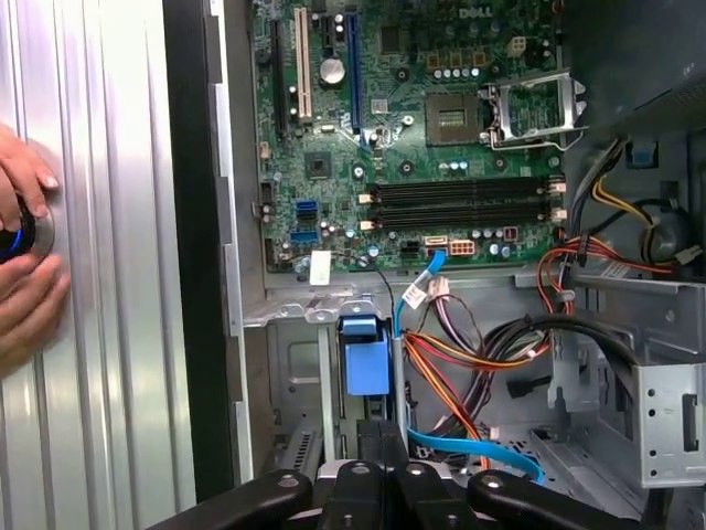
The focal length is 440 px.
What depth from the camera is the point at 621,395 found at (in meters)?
0.357

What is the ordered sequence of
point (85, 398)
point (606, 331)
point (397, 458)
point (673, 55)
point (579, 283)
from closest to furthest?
point (397, 458) → point (673, 55) → point (606, 331) → point (579, 283) → point (85, 398)

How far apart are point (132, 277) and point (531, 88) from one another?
0.372m

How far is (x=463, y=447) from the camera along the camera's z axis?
26.3cm

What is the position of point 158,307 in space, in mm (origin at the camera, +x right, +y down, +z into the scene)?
(-172, 32, 384)

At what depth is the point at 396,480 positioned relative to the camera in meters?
0.112

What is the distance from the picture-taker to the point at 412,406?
373 mm

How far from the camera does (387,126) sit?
353mm

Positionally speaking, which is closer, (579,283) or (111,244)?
(579,283)

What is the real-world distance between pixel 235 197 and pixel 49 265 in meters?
0.249

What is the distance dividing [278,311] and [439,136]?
21.3cm

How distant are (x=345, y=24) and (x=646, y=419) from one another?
339mm

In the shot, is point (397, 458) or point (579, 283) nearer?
point (397, 458)

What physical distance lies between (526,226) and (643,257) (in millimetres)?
92

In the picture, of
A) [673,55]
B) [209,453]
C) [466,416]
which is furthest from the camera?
[466,416]

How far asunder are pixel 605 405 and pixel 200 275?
33.9 cm

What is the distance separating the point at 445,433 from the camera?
30.3cm

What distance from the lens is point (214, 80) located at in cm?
20.4

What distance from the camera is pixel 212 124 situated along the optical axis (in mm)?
203

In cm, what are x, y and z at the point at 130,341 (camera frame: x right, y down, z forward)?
(-19.8, 6.3, 38.5)

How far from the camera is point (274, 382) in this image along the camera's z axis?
0.376 m

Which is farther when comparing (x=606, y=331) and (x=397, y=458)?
(x=606, y=331)

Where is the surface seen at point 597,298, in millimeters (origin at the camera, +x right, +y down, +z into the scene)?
(174, 20, 309)
